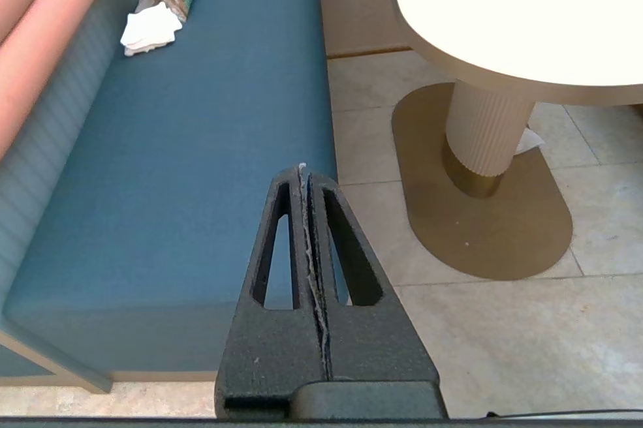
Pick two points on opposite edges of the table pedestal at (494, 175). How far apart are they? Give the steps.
True size: about 40.3 cm
Edge pixels: (406, 204), (544, 160)
Size in the image = sqrt((544 - 406)^2 + (204 - 160)^2) = 145 px
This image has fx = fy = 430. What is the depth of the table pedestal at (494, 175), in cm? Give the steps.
Depth = focal length * true size / size in the image = 430 * 40.3 / 145 = 119.5 cm
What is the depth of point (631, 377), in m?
0.831
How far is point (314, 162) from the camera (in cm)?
73.8
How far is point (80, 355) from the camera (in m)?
0.867
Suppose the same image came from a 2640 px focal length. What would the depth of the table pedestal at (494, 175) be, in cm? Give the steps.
Depth = focal length * true size / size in the image = 2640 * 40.3 / 145 = 733.7 cm
